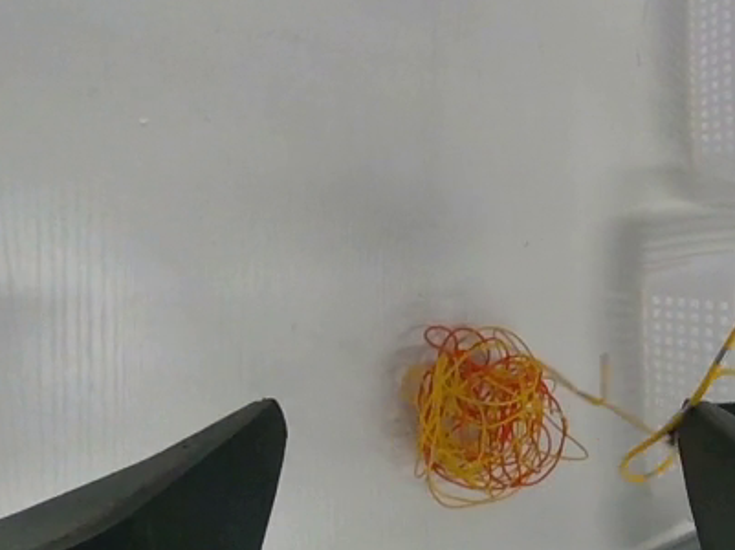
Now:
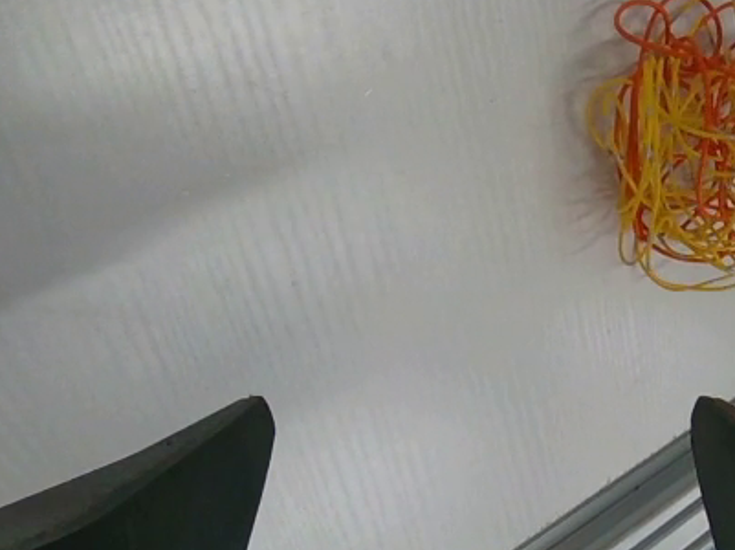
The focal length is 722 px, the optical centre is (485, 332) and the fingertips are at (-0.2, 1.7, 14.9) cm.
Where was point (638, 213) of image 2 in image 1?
[425, 443]
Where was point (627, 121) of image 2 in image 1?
[427, 391]
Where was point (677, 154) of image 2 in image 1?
[455, 417]
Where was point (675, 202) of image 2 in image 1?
[451, 444]
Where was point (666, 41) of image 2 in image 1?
[454, 351]
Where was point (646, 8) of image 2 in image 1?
[444, 331]
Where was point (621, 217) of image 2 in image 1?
[417, 450]
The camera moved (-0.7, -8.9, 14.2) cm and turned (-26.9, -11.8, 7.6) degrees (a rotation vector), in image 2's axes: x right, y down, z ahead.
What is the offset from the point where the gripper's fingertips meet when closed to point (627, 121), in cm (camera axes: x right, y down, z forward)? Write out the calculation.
Same point in image 1: (427, 391)
Lens distortion: small
Corrected for the turn = (427, 391) rotated by (26.9, 11.8, -7.6) degrees = (565, 33)
Disparity in y = 33 − 121 = -88 px
Pixels from centre = 33 − 332 = -299 px
Depth = (focal length × move down − pixels from centre × move ahead) ÷ disparity = (722 × (-8.9) − (-299) × 14.2) ÷ (-88) = (-6425.8 − (-4245.8)) ÷ (-88) = -2180 ÷ (-88) = 24.8 cm
Right of the camera = (x − centre x) × depth ÷ focal length = (627 − 485) × 24.8 ÷ 722 = 4.9 cm
Down from the camera = (y − centre y) × depth ÷ focal length = (121 − 332) × 24.8 ÷ 722 = -7.2 cm
From the fingertips = (right, down, depth) − fingertips = (4.9, -7.2, 24.8) − (-0.2, 1.7, 14.9) = (5.1, -8.9, 9.9) cm
Would closing now pinch that exact spot? no
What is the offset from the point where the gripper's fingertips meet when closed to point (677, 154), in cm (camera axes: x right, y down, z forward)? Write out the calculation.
Same point in image 1: (455, 417)
Lens distortion: small
Corrected for the turn = (455, 417) rotated by (26.9, 11.8, -7.6) degrees = (598, 58)
Disparity in y = 58 − 154 = -96 px
Pixels from centre = 58 − 332 = -274 px
Depth = (focal length × move down − pixels from centre × move ahead) ÷ disparity = (722 × (-8.9) − (-274) × 14.2) ÷ (-96) = (-6425.8 − (-3890.8)) ÷ (-96) = -2535 ÷ (-96) = 26.4 cm
Right of the camera = (x − centre x) × depth ÷ focal length = (677 − 485) × 26.4 ÷ 722 = 7.0 cm
Down from the camera = (y − centre y) × depth ÷ focal length = (154 − 332) × 26.4 ÷ 722 = -6.5 cm
From the fingertips = (right, down, depth) − fingertips = (7.0, -6.5, 26.4) − (-0.2, 1.7, 14.9) = (7.2, -8.2, 11.5) cm
Would closing now pinch that exact spot? no
